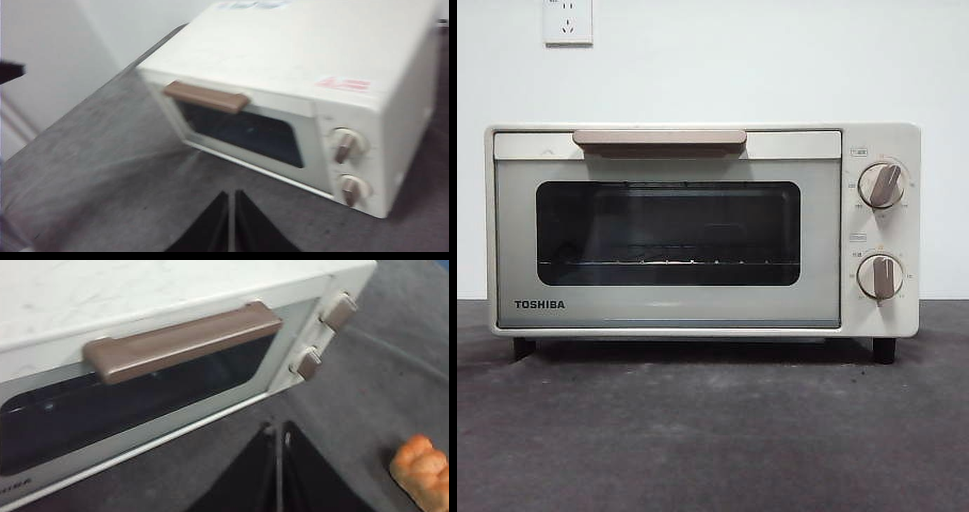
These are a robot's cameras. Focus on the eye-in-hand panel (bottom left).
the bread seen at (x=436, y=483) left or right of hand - Right.
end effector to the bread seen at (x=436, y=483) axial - 0.304 metres.
